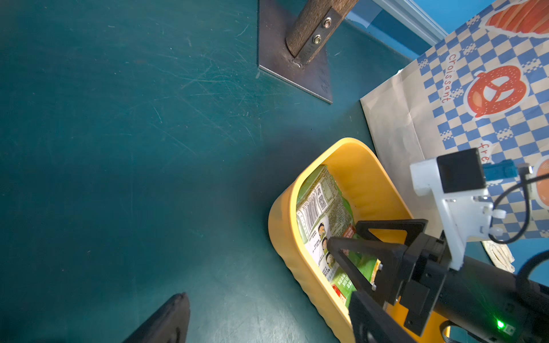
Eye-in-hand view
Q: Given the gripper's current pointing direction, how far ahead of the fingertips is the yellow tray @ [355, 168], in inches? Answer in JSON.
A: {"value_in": 6.1}
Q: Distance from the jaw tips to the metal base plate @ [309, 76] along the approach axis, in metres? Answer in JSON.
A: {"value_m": 0.274}
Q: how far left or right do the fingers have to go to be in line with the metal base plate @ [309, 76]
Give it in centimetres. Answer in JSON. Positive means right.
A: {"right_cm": 6.0}
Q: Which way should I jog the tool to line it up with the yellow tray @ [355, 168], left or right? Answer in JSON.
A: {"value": "right"}
